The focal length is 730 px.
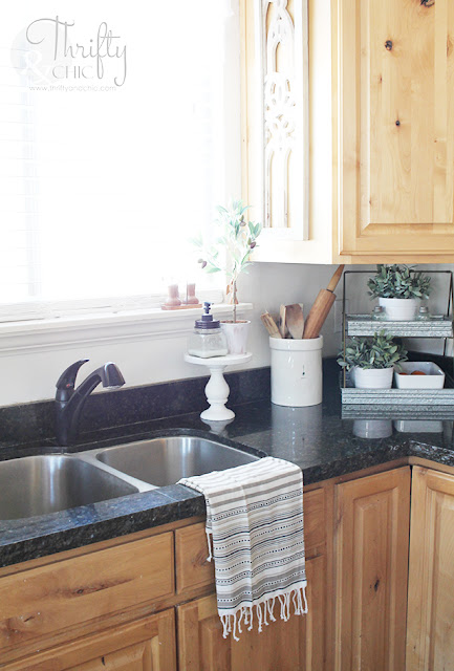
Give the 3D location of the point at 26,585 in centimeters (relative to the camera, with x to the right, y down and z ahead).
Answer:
(-35, 43, 127)

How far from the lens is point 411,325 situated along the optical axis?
7.09ft

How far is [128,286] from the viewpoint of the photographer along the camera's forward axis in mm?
2086

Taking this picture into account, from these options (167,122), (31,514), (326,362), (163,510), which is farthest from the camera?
(326,362)

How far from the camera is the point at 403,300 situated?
221 centimetres

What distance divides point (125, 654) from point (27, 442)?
651 mm

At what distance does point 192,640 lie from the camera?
149 centimetres

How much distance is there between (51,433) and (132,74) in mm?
1008

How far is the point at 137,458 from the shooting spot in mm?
1918

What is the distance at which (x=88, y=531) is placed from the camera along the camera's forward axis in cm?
132

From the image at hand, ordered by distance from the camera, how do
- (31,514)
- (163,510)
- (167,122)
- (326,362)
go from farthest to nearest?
(326,362) → (167,122) → (31,514) → (163,510)

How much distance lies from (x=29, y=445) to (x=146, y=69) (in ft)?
3.55

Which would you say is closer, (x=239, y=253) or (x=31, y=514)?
(x=31, y=514)

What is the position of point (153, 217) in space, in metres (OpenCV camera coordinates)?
(-0.21, -0.34, 2.10)

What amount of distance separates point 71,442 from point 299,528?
2.07ft

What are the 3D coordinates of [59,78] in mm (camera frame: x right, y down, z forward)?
(-437, -671, 1901)

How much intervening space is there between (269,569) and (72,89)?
131cm

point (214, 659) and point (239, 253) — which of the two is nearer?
point (214, 659)

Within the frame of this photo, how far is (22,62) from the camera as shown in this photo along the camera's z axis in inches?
72.2

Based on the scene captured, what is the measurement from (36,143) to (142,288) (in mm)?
497

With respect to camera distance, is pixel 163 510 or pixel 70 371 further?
pixel 70 371

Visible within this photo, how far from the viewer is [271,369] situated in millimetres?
2330

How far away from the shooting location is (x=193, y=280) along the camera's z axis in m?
2.22
